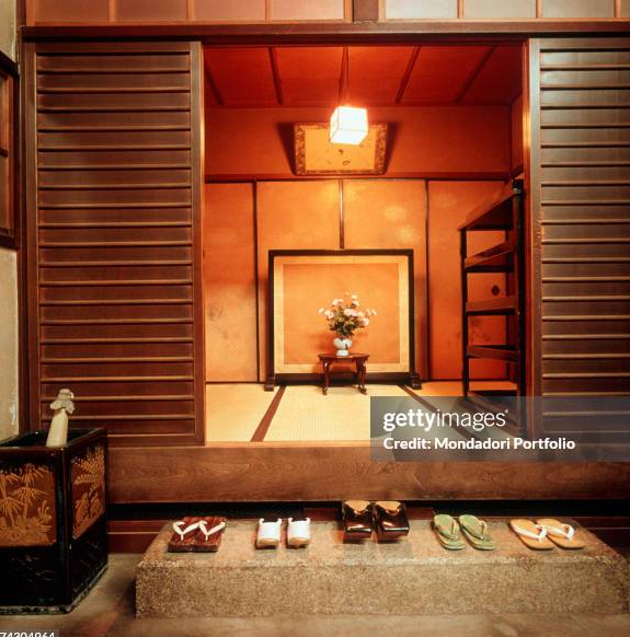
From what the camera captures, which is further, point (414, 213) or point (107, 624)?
point (414, 213)

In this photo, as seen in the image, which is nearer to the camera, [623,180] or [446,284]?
[623,180]

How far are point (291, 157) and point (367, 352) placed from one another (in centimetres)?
235

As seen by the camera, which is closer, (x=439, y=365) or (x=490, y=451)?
(x=490, y=451)

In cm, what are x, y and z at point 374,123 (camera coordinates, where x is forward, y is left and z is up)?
(506, -65, 216)

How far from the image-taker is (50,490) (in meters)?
1.92

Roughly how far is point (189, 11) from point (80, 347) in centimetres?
187

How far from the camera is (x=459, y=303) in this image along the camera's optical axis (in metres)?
5.19

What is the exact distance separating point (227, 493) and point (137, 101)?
2.13m

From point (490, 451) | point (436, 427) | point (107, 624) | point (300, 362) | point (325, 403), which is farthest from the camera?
point (300, 362)

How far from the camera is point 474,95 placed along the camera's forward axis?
486 centimetres

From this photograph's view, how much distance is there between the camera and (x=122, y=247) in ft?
8.04

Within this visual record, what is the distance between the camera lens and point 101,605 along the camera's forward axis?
6.60ft

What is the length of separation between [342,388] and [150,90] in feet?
10.4

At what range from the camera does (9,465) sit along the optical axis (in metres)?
1.92

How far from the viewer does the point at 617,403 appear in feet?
7.99

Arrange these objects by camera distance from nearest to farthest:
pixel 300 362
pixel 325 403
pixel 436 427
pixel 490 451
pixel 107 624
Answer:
pixel 107 624, pixel 490 451, pixel 436 427, pixel 325 403, pixel 300 362

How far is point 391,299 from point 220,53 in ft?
9.40

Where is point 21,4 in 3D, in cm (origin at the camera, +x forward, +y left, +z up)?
(240, 154, 164)

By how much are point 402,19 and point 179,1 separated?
1.19 m

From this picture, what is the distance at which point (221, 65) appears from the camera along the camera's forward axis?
4154mm

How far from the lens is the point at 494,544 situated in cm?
205

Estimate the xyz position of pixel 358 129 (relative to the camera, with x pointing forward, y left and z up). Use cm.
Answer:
(403, -39, 166)
